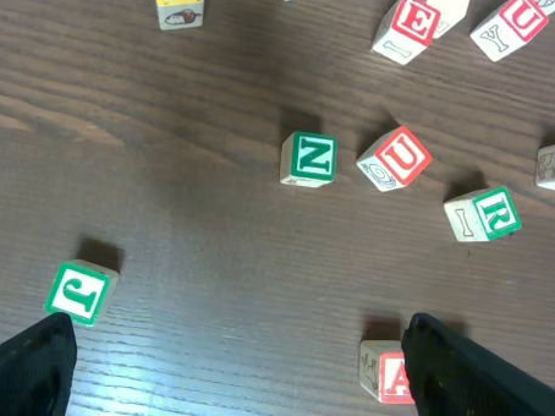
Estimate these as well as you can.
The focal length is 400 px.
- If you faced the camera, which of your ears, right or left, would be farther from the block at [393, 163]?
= right
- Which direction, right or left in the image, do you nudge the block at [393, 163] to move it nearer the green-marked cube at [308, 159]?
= left
